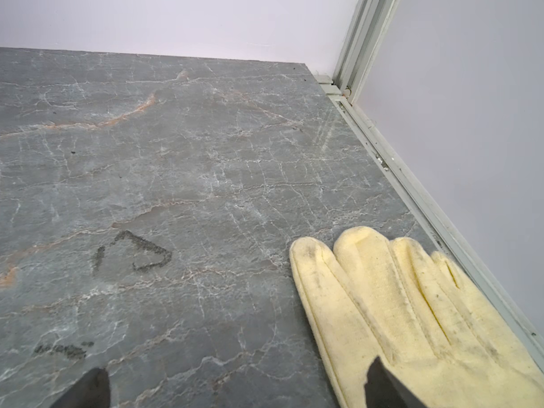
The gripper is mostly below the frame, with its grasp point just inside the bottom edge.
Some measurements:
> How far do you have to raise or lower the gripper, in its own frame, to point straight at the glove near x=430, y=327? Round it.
Down: 5 centimetres.
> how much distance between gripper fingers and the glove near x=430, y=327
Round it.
15 centimetres.
